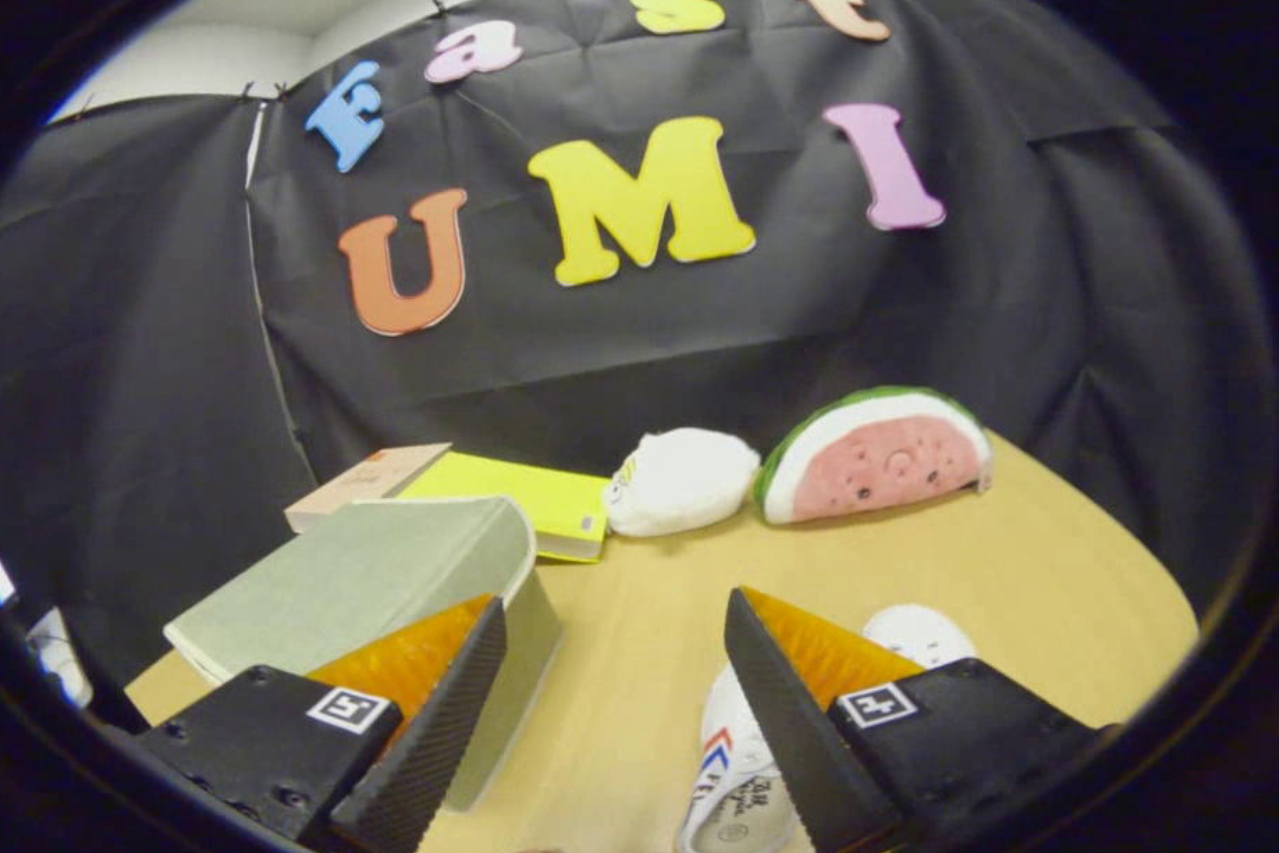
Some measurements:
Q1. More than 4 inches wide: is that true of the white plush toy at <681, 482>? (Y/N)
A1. Y.

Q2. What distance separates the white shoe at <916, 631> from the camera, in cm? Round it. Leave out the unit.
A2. 22

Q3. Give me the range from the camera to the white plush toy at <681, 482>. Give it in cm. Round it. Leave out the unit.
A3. 49

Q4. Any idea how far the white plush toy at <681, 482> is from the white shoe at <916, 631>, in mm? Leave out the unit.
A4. 312

